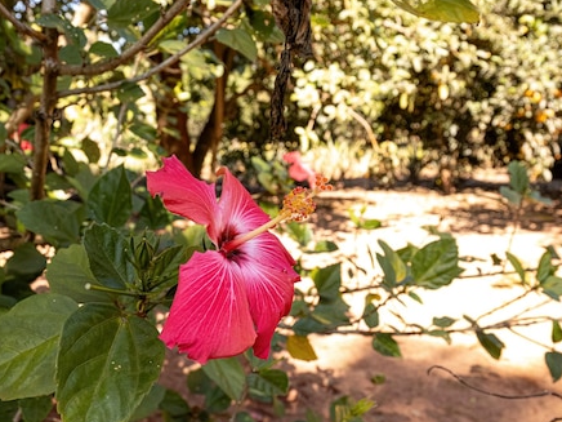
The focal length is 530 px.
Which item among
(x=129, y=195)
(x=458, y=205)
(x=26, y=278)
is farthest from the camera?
(x=458, y=205)

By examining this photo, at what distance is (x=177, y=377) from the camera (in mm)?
2171

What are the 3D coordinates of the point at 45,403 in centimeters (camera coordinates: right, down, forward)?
(-34, 28, 75)

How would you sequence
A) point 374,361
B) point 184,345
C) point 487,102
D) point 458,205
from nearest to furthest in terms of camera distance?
1. point 184,345
2. point 374,361
3. point 487,102
4. point 458,205

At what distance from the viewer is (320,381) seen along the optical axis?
2.22 m

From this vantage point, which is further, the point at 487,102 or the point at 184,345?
the point at 487,102

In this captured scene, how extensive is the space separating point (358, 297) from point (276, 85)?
2905 millimetres

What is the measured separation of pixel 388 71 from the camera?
3.90m

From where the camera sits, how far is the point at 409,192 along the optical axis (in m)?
7.74

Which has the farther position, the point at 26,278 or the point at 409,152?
the point at 409,152

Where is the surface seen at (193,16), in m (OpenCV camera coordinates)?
(-0.28, -0.63, 1.74)

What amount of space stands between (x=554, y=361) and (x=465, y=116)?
17.0ft

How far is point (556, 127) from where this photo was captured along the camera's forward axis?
4622 millimetres

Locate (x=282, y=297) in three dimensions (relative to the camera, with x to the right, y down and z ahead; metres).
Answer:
(0.00, 0.08, 0.51)

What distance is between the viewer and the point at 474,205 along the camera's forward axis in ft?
21.6

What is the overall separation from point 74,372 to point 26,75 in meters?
1.68

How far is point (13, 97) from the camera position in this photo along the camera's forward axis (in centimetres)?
156

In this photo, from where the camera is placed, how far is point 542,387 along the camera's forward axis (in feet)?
7.30

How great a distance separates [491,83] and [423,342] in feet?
11.2

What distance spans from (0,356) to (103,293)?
10 cm

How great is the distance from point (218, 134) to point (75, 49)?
146 inches

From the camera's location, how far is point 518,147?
5.87m
